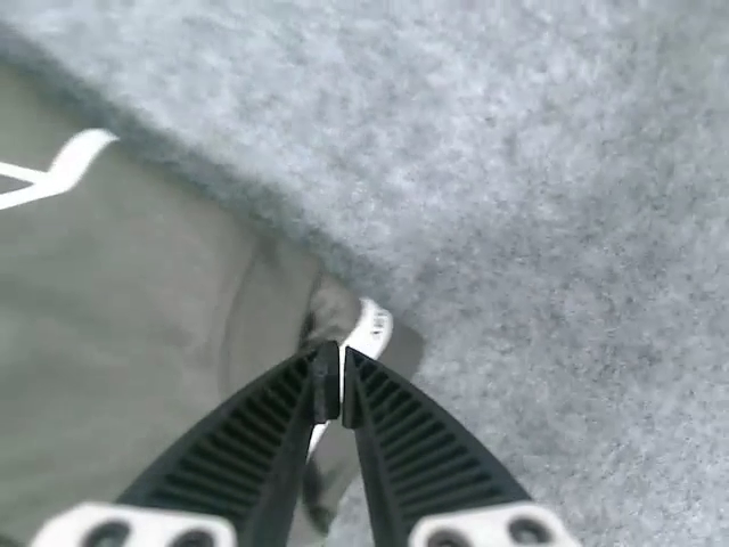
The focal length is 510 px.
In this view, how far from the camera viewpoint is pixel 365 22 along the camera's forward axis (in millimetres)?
137

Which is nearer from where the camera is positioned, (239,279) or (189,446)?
(189,446)

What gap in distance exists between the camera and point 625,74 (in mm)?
148

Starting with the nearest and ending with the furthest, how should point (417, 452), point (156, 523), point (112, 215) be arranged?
point (156, 523), point (417, 452), point (112, 215)

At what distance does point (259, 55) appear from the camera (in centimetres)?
13.7

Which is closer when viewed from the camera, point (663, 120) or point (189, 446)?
point (189, 446)

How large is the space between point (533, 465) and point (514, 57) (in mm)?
136

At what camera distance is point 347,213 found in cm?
15.2

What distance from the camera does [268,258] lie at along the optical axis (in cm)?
13.6

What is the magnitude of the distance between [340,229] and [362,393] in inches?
2.23

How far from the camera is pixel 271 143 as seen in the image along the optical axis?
144 mm

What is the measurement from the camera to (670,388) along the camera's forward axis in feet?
0.590

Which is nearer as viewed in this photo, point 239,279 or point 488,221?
point 239,279

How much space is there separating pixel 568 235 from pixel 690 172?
0.041 meters

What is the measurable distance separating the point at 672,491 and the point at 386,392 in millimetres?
146

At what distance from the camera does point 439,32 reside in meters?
0.140

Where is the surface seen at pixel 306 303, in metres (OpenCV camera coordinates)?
(-0.018, 0.008, 0.136)

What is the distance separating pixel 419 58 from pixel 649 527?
19.1 centimetres

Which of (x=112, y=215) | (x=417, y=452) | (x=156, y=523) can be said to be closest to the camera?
(x=156, y=523)

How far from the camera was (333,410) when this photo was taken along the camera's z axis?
0.401 ft

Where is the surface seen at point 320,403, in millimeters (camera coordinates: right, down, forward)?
(-13, 30, 119)

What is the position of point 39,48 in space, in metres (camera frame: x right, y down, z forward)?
(-0.087, -0.058, 0.131)

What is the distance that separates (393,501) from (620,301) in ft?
0.385
